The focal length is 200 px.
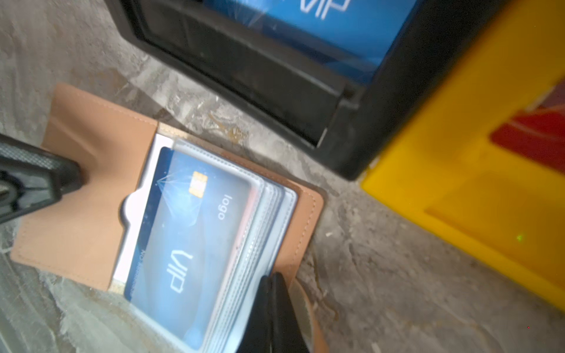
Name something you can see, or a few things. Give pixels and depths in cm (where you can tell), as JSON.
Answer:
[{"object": "clear plastic sleeves", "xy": [268, 196]}, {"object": "blue VIP card", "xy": [183, 238], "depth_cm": 10.1}]

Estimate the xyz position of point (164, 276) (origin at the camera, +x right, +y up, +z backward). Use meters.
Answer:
(-0.055, -0.051, -0.104)

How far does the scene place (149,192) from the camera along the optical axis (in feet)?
0.351

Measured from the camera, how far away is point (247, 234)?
9.3 centimetres

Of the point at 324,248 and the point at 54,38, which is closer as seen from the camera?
the point at 324,248

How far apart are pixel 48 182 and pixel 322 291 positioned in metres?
0.136

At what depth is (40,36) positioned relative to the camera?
0.534 ft

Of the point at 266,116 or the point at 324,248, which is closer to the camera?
the point at 266,116

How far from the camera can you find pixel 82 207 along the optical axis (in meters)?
0.116

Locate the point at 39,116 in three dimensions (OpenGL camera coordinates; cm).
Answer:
(-19.0, 4.4, -16.3)

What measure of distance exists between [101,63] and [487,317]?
9.82 inches

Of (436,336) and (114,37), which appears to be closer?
(436,336)

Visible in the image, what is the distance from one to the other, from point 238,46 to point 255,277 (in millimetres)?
90

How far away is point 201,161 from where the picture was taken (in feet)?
0.324

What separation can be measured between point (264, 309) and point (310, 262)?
0.112ft

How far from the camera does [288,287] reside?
0.095m

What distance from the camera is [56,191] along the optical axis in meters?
0.093

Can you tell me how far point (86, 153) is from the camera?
4.43 inches
